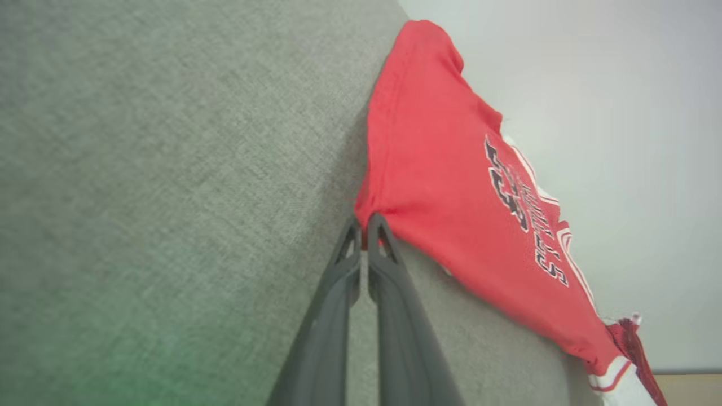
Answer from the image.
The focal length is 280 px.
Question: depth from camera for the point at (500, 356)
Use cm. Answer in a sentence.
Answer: Measured from the camera, the point at (500, 356) is 17.9 centimeters away.

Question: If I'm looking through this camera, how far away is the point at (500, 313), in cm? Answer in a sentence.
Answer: Judging by eye, the point at (500, 313) is 19.8 centimeters from the camera.

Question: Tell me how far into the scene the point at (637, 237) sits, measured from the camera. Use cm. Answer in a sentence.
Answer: The camera is separated from the point at (637, 237) by 60.6 centimeters.

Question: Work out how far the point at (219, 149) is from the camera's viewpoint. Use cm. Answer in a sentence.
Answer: Along the camera's viewing axis, the point at (219, 149) is 9.5 centimeters out.

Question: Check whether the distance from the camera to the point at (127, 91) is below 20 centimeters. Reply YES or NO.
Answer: YES

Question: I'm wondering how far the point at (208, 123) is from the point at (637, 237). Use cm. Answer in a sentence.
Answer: The distance from the point at (637, 237) to the point at (208, 123) is 86.3 centimeters.

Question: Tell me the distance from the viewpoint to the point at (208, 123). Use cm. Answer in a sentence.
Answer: From the lens, the point at (208, 123) is about 9.5 centimeters away.

